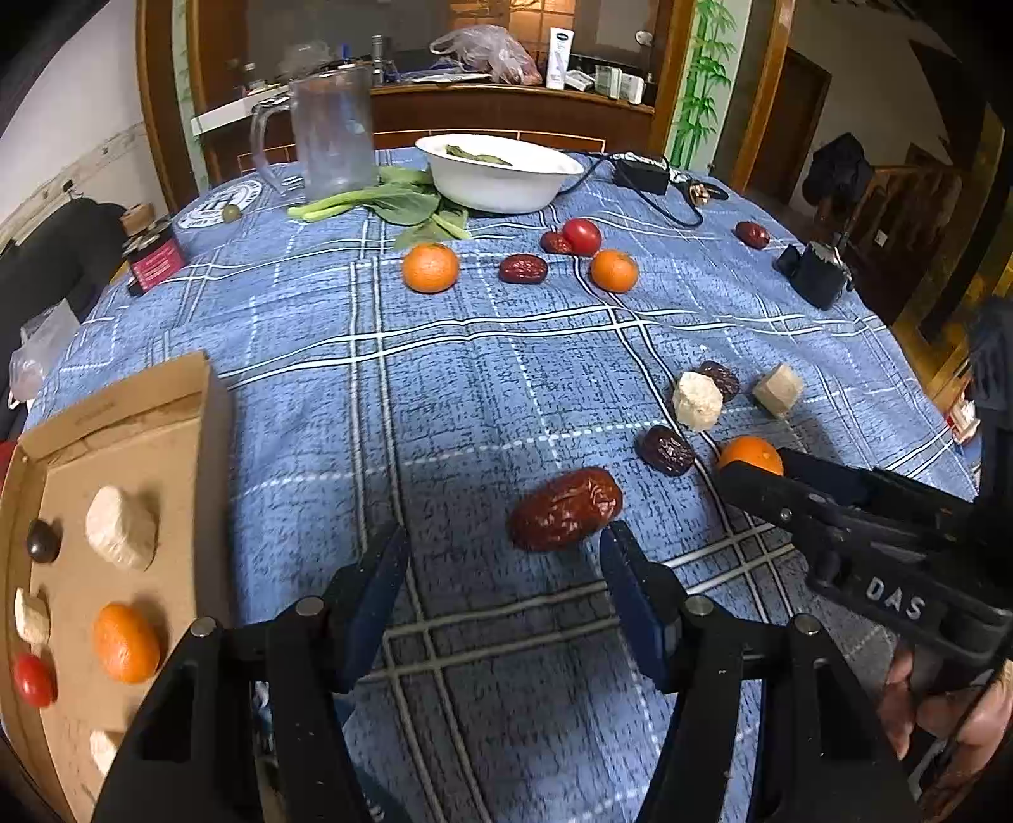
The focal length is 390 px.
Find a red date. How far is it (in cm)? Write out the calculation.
Pixel: (575, 504)
Edges: (511, 541), (615, 482)
Size in pixels = √((615 - 511)² + (541 - 482)²) = 120 px
Real size ≈ 4.4 cm
Depth = focal length · real size / size in pixels = 390 · 4.4 / 120 = 14.3 cm
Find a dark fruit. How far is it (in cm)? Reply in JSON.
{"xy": [663, 449], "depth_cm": 16.2}
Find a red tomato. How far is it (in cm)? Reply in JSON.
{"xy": [582, 232], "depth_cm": 26.2}
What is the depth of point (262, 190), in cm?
35.6
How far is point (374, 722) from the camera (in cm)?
10.0
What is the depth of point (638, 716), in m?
0.11
